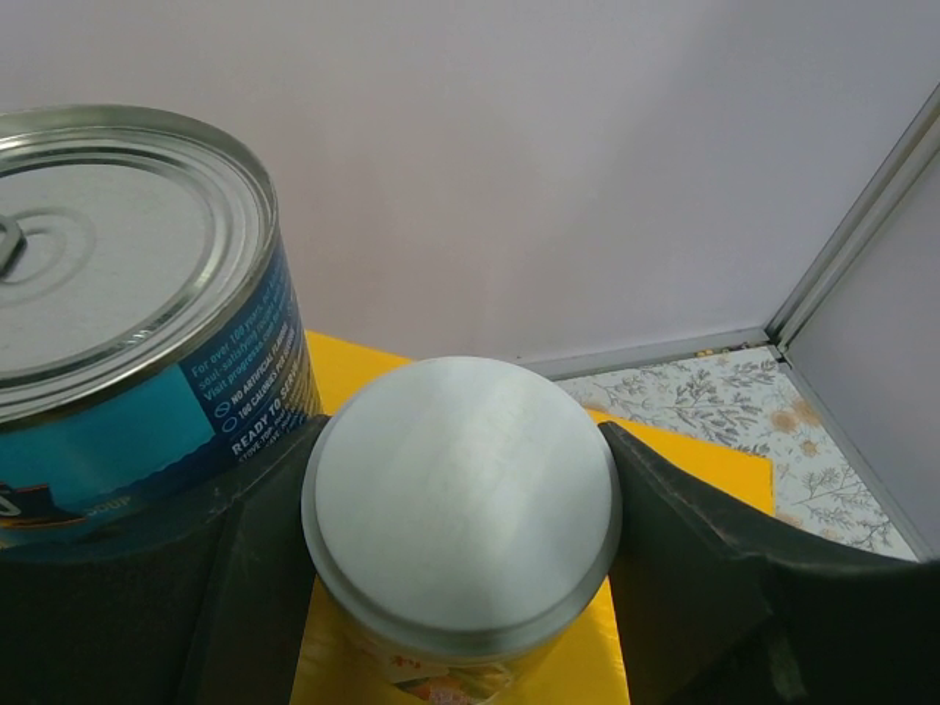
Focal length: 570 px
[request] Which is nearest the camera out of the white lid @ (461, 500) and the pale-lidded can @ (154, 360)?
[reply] The pale-lidded can
